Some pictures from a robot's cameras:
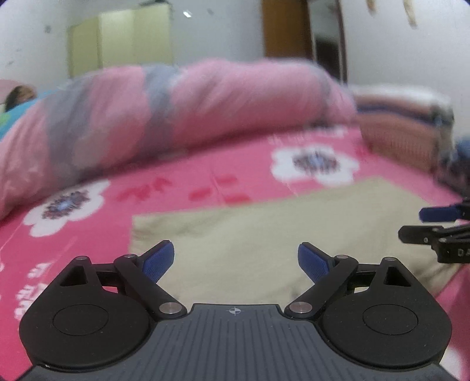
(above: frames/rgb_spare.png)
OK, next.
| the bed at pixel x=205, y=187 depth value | 17.5 in |
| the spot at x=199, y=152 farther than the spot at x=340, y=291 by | 21.9 in |
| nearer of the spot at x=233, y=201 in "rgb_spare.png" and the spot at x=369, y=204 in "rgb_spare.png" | The spot at x=369, y=204 in "rgb_spare.png" |
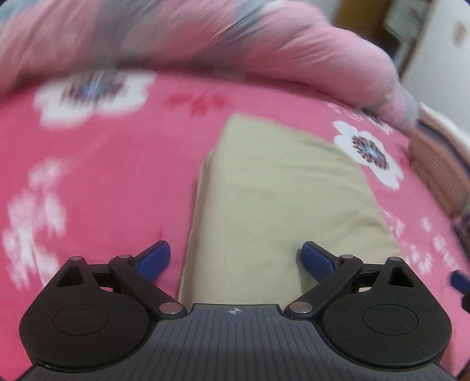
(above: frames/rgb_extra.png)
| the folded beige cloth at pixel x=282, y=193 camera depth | 6.4 in |
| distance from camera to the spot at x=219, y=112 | 14.3 in |
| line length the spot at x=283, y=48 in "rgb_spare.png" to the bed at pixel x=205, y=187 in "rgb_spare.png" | 94.2 in |
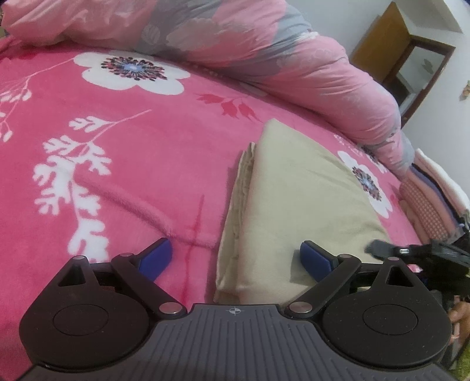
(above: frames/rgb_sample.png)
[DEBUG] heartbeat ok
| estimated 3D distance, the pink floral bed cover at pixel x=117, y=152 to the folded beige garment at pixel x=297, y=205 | 6.5 in |
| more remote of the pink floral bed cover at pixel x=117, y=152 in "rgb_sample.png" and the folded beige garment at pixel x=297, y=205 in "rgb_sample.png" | The pink floral bed cover |
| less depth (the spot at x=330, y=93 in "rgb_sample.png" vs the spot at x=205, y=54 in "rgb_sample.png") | The spot at x=205, y=54 in "rgb_sample.png" |
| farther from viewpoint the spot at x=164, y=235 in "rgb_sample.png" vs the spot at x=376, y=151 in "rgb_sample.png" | The spot at x=376, y=151 in "rgb_sample.png" |
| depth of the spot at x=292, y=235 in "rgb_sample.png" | 5.6 in |
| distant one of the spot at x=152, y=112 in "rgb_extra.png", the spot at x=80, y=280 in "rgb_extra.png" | The spot at x=152, y=112 in "rgb_extra.png" |
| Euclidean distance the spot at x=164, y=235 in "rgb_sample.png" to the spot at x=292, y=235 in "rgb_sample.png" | 3.5 in |
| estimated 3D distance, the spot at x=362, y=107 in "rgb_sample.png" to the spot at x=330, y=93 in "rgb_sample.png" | 5.7 in |
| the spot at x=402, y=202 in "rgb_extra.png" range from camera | 13.7 in |
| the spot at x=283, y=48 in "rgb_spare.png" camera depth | 81.8 in |
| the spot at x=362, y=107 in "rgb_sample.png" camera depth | 23.4 in |
